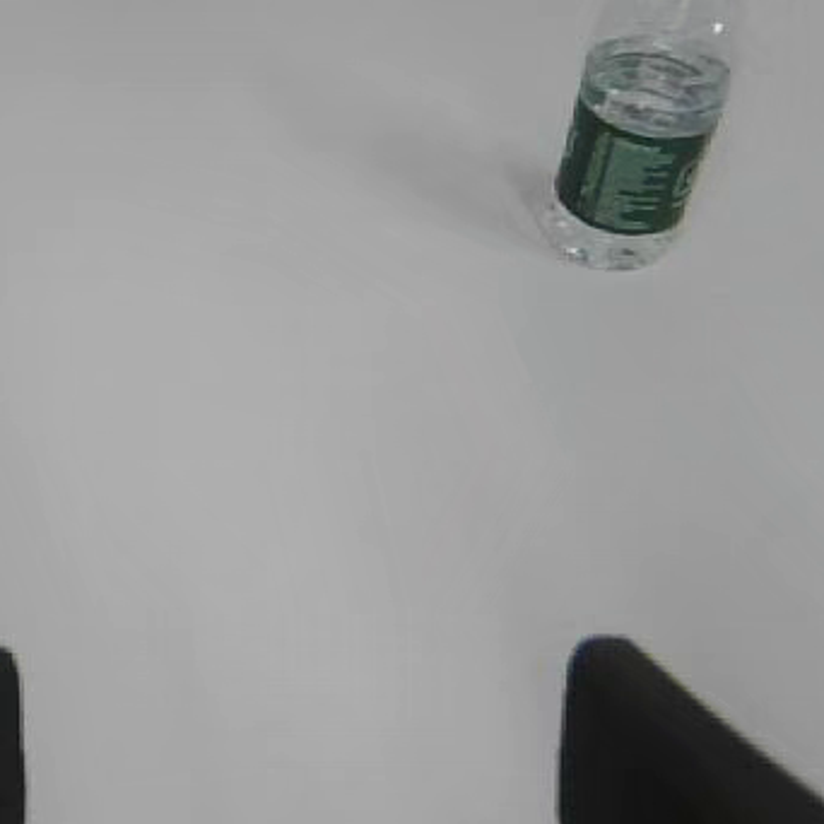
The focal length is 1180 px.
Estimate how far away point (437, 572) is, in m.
0.421
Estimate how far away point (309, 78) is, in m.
0.637
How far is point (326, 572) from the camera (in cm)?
42.0
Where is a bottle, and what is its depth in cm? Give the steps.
Location: (666, 34)
Edge pixels: (591, 38), (728, 76)
Apparent span = sqrt((728 - 591)^2 + (76 - 38)^2) = 142 px
True span ≈ 5.4 cm
Distance = focal length * true span / apparent span = 1180 * 5.4 / 142 = 44.9 cm
